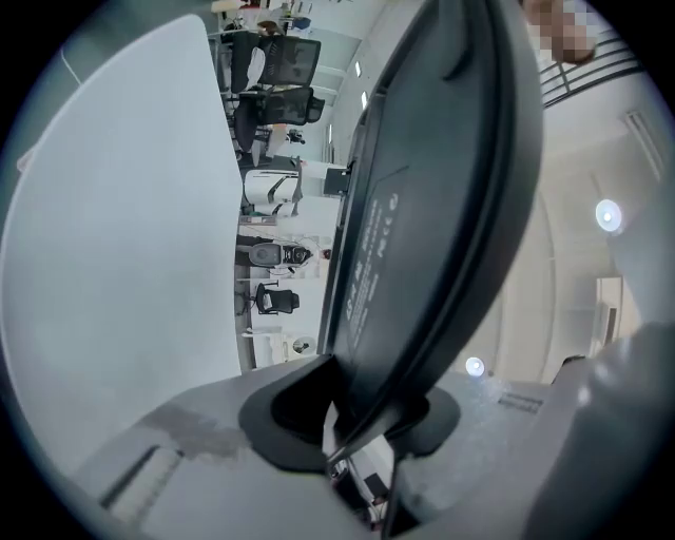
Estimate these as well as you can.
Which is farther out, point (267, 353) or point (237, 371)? Point (267, 353).
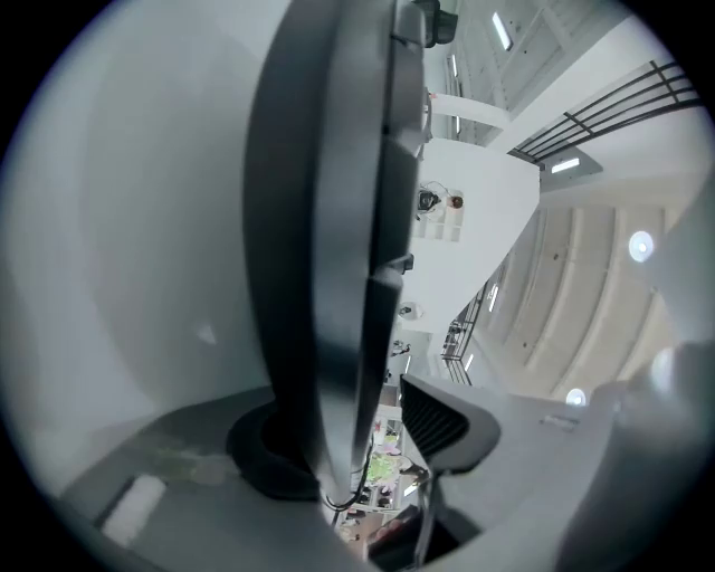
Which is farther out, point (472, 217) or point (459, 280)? Point (459, 280).
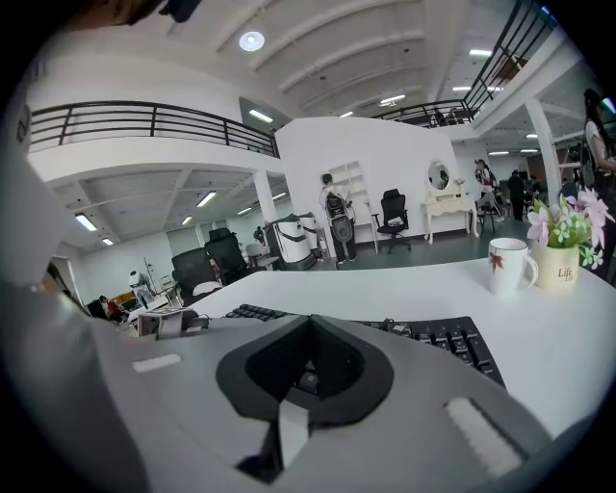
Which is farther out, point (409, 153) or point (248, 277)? Point (409, 153).
